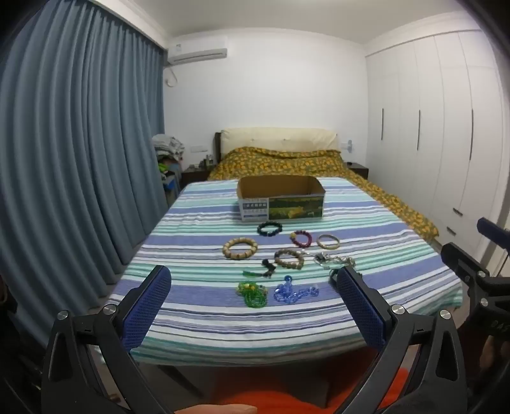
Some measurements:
* **the cardboard box width, estimated:** 273 millimeters
* **deeper of the yellow patterned quilt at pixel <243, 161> and the cardboard box:** the yellow patterned quilt
* **the striped cloth camera distance:** 295 millimeters
* **direct distance the yellow patterned quilt at pixel <243, 161>–the cardboard box at pixel <280, 197>:** 1841 millimeters
